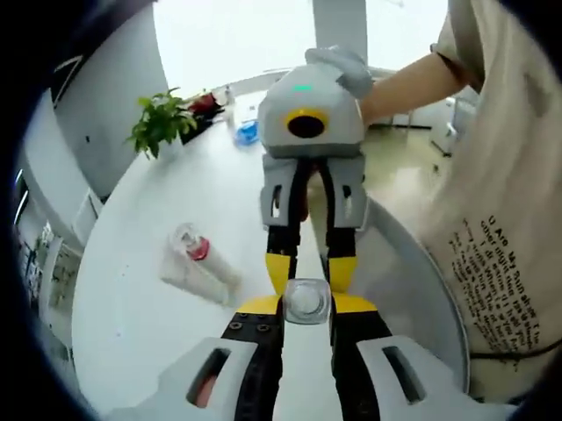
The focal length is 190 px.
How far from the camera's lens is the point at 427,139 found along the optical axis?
2023 mm

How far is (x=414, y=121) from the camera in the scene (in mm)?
2054

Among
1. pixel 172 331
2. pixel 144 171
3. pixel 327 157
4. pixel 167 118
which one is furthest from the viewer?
pixel 144 171

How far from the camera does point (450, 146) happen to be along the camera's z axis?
1.513 m

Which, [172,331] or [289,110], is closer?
[289,110]

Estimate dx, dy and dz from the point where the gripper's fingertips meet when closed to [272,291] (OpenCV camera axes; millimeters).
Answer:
(-48, 93, 205)

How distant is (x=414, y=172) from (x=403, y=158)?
245mm

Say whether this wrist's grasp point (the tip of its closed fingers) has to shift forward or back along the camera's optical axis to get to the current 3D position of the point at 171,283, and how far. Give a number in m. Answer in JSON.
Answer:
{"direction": "forward", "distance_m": 0.057}

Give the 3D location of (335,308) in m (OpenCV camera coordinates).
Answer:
(0.019, 0.048, 0.088)

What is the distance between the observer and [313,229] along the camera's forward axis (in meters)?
0.412

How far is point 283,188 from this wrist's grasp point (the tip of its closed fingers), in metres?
0.076

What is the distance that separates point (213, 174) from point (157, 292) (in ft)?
1.394

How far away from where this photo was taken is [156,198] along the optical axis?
1.840 ft

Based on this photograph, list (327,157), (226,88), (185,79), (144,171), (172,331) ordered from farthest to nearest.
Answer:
(185,79) → (226,88) → (144,171) → (172,331) → (327,157)

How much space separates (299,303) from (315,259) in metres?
0.269

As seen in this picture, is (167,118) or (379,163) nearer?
(167,118)

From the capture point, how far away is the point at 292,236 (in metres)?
0.141

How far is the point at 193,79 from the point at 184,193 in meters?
1.795

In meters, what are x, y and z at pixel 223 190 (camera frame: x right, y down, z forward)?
(-0.230, -0.076, 0.528)

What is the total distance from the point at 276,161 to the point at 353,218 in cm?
7.7

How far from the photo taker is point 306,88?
0.280 feet

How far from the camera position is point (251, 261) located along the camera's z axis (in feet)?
1.226

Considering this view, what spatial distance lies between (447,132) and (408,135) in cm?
63.8

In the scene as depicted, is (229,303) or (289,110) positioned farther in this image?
(229,303)

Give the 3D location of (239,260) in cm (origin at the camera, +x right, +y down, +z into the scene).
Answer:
(-12.9, 9.6, 37.7)

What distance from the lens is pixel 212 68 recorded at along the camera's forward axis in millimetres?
1346

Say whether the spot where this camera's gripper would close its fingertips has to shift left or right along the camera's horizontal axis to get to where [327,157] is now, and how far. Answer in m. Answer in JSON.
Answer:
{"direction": "right", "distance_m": 0.025}
